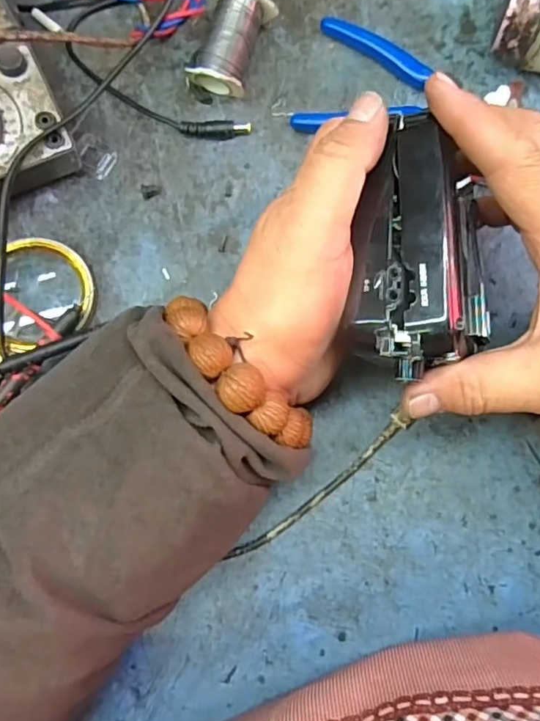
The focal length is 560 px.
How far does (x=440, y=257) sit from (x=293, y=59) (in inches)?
8.71

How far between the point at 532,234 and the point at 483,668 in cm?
17.1

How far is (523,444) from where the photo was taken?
31.8cm

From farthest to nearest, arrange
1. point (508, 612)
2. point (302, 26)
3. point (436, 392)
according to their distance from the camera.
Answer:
point (302, 26) → point (508, 612) → point (436, 392)

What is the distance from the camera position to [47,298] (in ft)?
1.115

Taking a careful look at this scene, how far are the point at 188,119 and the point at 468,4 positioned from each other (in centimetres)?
20.7

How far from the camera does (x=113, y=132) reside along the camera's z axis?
35.8 centimetres

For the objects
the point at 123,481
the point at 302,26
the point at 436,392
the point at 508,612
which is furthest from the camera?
the point at 302,26

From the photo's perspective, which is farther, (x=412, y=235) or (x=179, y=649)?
(x=179, y=649)

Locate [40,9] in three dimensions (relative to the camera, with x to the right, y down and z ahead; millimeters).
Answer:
(-156, -239, 368)

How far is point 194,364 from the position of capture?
0.213 m

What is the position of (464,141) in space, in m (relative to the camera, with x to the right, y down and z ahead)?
(0.079, -0.088, 0.217)

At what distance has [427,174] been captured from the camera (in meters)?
0.223

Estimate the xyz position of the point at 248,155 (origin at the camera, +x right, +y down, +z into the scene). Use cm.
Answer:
(-1.4, -13.2, 35.1)

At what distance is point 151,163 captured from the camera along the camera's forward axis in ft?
1.159

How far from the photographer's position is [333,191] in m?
0.216

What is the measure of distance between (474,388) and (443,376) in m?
0.013

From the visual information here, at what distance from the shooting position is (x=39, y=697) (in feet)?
0.760

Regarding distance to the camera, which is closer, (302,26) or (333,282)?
(333,282)

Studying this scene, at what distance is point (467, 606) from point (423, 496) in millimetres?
59

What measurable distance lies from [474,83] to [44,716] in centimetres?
41.1

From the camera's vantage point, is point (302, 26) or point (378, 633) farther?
point (302, 26)

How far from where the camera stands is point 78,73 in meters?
0.365
